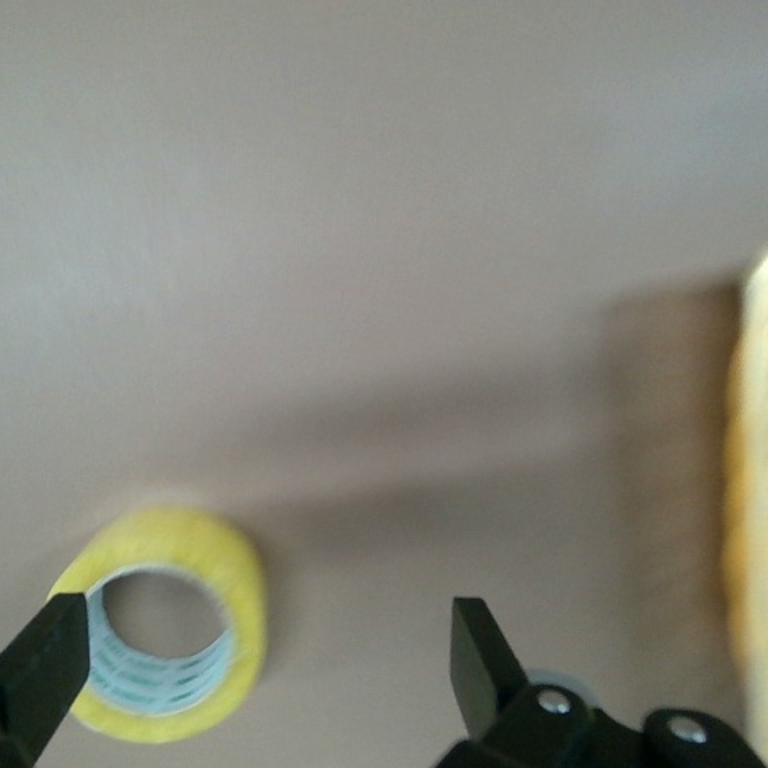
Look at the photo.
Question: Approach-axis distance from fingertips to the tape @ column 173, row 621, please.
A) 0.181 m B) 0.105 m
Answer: A) 0.181 m

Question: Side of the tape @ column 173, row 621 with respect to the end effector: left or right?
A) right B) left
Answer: B) left

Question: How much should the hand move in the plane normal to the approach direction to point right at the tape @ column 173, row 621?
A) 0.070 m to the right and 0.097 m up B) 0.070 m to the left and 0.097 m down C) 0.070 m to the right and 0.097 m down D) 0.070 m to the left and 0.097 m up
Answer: B) 0.070 m to the left and 0.097 m down

